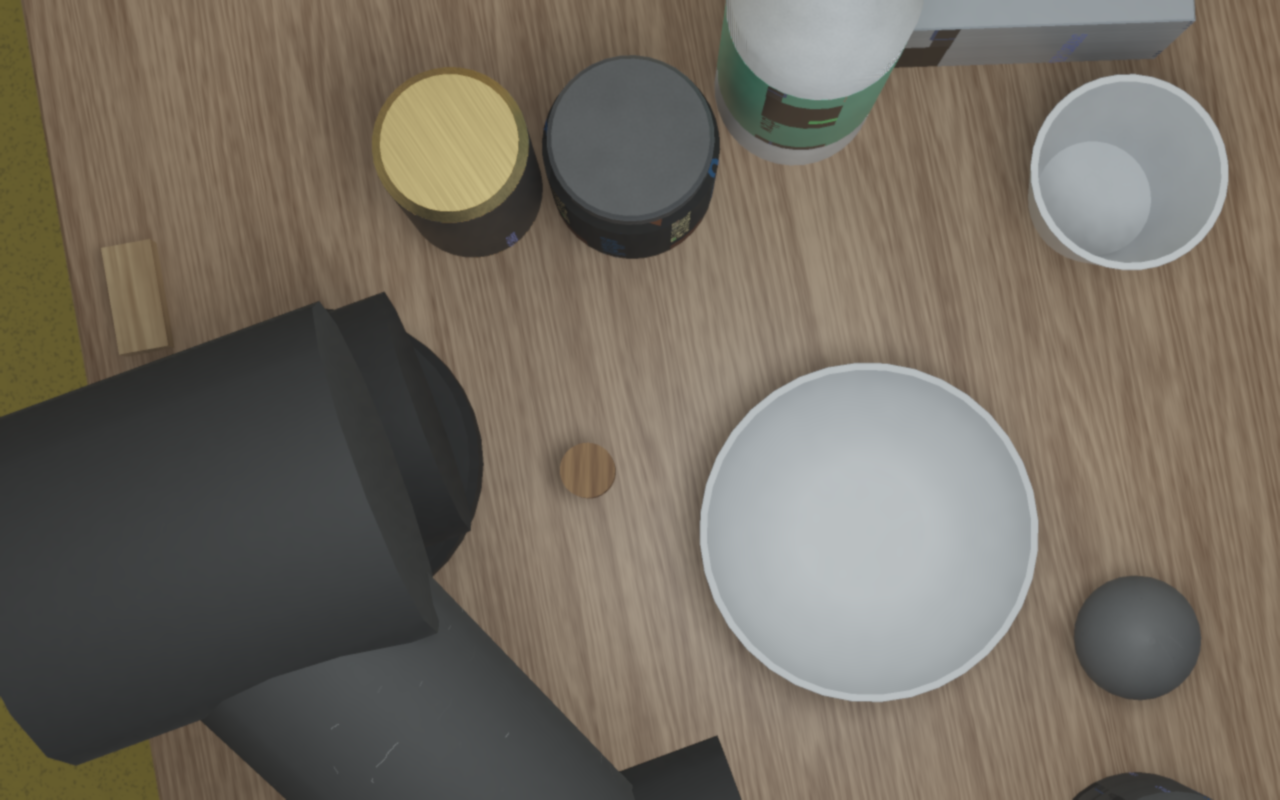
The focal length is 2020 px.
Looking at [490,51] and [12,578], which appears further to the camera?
[490,51]

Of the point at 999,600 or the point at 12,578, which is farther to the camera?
the point at 999,600

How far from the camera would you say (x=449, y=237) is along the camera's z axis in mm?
896

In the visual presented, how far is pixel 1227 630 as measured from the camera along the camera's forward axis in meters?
0.95

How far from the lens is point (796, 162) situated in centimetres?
96.1

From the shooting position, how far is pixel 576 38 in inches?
38.30

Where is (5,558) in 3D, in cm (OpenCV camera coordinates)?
(-17.8, 4.5, 56.9)

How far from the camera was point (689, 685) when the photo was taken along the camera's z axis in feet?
3.13

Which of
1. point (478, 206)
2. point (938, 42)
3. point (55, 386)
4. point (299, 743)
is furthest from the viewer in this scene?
point (55, 386)

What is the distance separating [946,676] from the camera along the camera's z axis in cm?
91.0

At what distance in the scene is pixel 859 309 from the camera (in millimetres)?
964

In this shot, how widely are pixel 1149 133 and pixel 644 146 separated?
0.807 ft

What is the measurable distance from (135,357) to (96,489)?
15.91 inches

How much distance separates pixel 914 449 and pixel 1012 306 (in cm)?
8.4

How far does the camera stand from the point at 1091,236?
3.155ft

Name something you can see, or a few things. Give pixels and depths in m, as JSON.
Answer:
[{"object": "bowl", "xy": [869, 532], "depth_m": 0.954}, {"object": "cup", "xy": [1127, 174], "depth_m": 0.963}]

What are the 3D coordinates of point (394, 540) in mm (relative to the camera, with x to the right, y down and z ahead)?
(-72, 41, 597)

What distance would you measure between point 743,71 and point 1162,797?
1.179 feet
